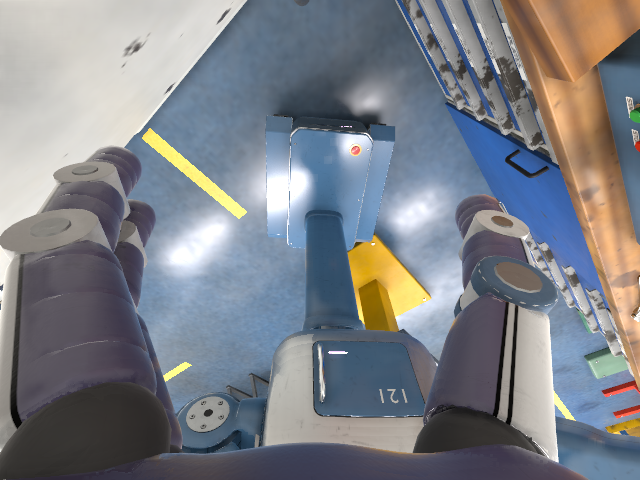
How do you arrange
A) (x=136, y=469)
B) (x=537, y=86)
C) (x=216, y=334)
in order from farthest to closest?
(x=216, y=334), (x=537, y=86), (x=136, y=469)

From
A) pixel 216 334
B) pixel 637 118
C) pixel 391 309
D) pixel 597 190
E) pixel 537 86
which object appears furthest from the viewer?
pixel 216 334

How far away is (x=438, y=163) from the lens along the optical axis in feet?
4.774

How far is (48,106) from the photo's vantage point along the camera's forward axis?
13.3 cm

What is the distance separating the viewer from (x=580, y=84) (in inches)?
18.73

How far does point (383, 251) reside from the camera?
1.713 metres

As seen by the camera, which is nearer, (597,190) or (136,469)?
(136,469)

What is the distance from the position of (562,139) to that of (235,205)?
1.360 metres

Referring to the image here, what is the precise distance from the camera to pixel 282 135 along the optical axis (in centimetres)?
115.8

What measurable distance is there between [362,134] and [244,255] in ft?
3.371

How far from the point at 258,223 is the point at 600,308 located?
151.1 cm

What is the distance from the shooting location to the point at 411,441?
375 mm

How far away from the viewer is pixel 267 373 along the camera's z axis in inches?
100.15

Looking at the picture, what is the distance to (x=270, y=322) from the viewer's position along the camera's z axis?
2.139 metres

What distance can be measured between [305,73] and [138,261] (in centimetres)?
130.5

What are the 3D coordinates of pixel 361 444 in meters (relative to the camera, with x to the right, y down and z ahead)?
(0.052, 0.258, 0.368)

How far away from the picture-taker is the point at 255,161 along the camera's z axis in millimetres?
1420

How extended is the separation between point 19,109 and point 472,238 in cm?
18.2

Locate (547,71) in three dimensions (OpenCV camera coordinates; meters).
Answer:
(0.351, -0.260, 0.451)

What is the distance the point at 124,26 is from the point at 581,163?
2.381ft

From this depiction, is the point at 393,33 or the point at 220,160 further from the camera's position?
the point at 220,160

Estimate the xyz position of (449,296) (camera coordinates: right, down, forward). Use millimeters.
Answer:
(900, 393, 2033)

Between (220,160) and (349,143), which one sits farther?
(220,160)
